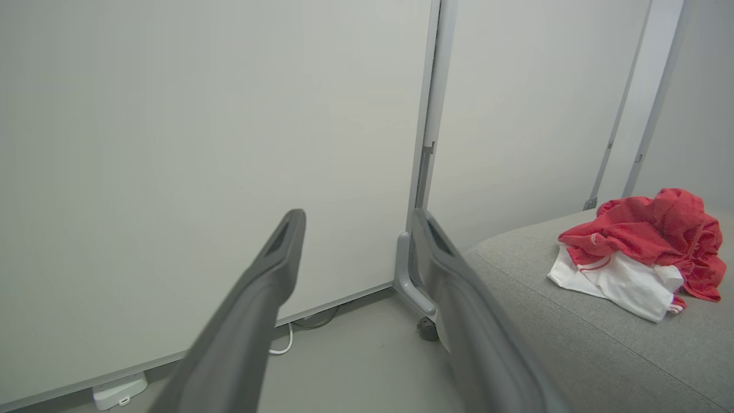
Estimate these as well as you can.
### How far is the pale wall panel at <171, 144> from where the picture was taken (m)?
0.475 m

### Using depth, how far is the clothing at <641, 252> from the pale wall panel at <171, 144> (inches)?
29.5 in

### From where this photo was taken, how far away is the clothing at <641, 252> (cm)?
38.2 cm

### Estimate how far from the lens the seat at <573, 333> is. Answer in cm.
38.5 cm

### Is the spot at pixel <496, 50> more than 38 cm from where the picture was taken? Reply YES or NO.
YES

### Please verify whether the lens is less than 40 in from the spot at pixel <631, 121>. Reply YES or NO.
NO

